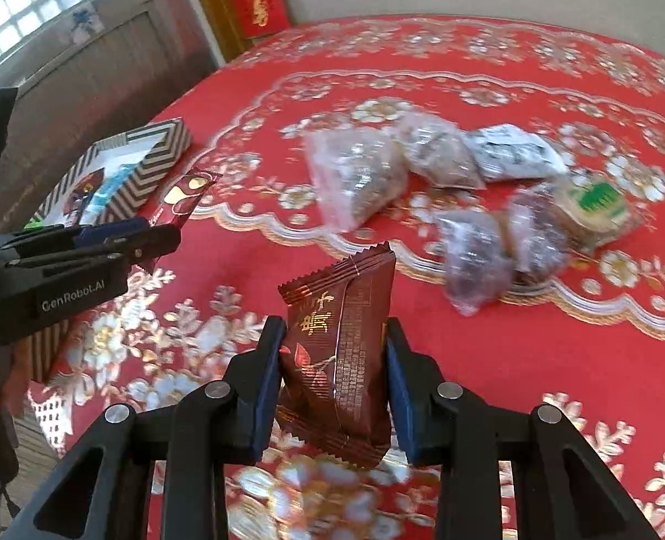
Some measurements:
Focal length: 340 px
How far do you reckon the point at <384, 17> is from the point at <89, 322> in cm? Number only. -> 69.9
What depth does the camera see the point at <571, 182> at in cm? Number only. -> 17.0
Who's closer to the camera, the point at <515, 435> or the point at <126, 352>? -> point at <515, 435>
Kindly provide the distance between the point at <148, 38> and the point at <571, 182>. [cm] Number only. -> 86.0
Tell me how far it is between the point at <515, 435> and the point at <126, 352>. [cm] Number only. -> 24.1
